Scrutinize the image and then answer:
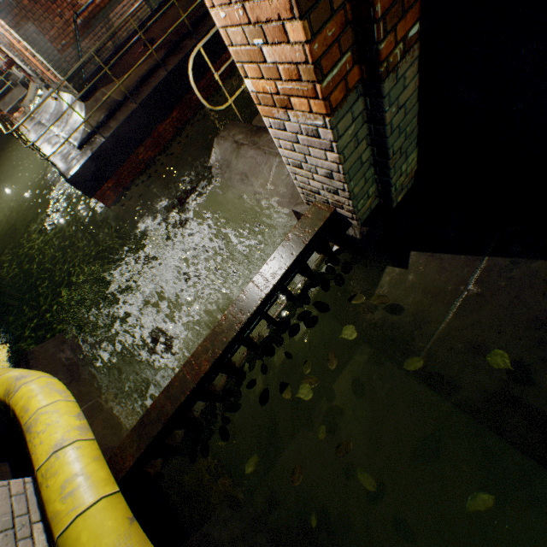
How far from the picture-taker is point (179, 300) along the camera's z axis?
3900 mm

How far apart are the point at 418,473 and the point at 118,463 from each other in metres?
2.33

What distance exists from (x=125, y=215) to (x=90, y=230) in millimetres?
10371

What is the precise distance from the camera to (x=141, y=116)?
295 inches

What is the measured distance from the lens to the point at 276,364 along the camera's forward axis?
281 cm

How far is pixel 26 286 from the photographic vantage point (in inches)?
648

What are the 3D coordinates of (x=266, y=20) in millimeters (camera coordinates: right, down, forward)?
(-35, -1209, 1305)

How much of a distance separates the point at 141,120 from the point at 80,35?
2.98m

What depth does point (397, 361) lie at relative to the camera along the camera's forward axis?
227 centimetres

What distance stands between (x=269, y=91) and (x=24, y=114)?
60.2 feet

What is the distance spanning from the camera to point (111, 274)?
44.7 feet

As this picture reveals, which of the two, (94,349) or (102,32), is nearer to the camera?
(94,349)

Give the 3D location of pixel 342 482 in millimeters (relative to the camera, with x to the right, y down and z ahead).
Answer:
(545, 1656, 2168)

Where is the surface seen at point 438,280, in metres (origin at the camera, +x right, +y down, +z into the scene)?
(1.40, 0.06, 2.31)

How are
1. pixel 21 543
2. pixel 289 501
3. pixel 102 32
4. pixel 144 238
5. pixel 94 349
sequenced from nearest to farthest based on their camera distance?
pixel 21 543 → pixel 289 501 → pixel 94 349 → pixel 102 32 → pixel 144 238

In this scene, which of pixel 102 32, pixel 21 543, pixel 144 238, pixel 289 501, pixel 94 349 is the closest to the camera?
pixel 21 543

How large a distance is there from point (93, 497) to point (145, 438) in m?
0.44

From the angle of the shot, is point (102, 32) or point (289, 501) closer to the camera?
point (289, 501)

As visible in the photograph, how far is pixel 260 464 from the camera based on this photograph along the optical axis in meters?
2.47

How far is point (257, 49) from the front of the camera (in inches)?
58.8

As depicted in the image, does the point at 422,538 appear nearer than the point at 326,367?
Yes

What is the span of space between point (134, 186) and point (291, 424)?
8.24 metres

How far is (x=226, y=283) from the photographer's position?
3570 millimetres
